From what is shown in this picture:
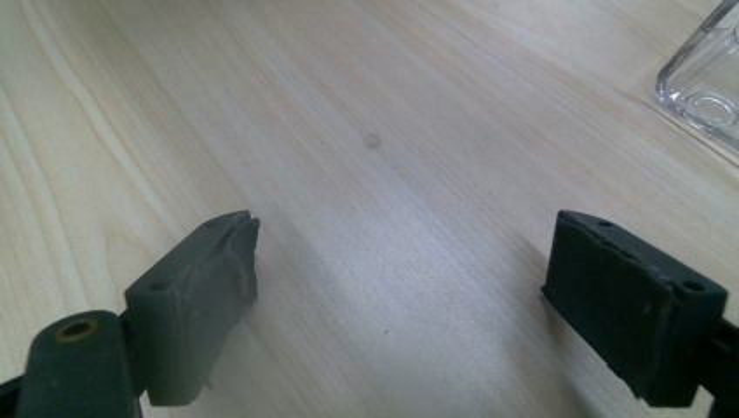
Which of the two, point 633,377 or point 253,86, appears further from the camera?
point 253,86

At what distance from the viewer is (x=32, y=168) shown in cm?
12.0

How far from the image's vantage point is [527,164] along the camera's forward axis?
0.119 metres

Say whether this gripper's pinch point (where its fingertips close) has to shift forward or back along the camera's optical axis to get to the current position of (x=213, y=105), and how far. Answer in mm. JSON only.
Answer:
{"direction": "forward", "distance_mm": 19}

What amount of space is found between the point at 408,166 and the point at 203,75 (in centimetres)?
8.3

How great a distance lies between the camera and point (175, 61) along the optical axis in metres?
0.141

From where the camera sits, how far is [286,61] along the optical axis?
140 mm

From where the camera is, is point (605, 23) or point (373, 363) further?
point (605, 23)

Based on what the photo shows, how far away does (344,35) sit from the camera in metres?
0.146

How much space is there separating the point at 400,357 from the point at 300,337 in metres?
0.026

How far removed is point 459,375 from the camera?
0.092 meters

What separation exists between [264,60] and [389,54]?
0.153 feet

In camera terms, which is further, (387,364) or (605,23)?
(605,23)

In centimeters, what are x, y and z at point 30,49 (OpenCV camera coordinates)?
(-13.0, -6.1, 14.5)

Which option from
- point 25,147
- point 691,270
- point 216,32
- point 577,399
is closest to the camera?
point 691,270

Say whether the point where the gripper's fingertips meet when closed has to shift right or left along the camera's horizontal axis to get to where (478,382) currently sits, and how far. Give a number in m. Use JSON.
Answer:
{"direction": "right", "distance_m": 0.018}

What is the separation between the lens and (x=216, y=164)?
12.0cm

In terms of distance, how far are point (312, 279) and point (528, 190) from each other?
69 mm

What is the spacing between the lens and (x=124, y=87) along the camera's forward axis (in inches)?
5.32

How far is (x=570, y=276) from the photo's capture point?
0.081 metres

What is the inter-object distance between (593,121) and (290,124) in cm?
10.2

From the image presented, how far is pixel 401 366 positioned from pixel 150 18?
162 millimetres

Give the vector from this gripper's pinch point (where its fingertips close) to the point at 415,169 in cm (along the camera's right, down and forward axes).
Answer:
(0.6, -1.9, 0.6)

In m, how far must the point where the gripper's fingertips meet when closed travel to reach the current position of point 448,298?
0.024

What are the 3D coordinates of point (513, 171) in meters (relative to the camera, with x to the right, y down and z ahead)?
(0.045, -0.011, 0.118)

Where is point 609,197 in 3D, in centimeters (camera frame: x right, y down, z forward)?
(7.2, -0.3, 11.4)

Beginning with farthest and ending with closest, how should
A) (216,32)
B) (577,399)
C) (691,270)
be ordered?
1. (216,32)
2. (577,399)
3. (691,270)
